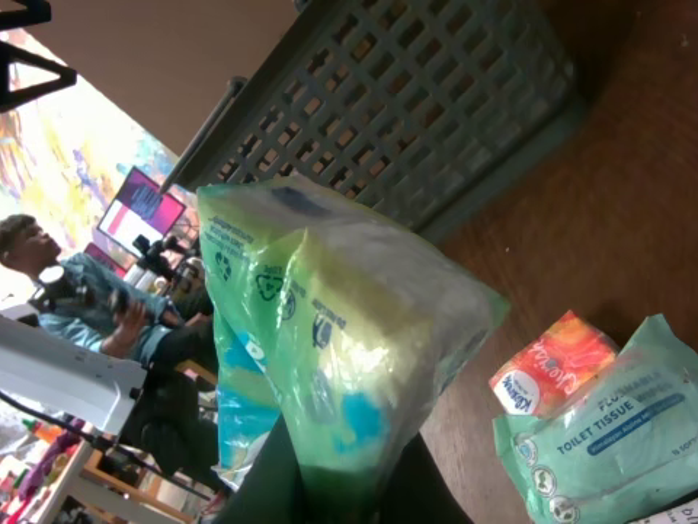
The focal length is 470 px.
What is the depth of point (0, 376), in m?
0.445
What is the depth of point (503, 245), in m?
0.452
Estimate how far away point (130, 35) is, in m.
0.831
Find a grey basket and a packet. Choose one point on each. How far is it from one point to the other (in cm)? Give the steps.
Grey basket: at (403, 89), depth ≈ 44.3 cm
Packet: at (567, 355), depth ≈ 28.6 cm
Offset in the image plane ≈ 23.2 cm
Depth offset = 44.3 - 28.6 = 15.7 cm
Straight-line distance = √(offset in the image plane² + depth offset²) = √(23.2² + 15.7²) = 28.0 cm
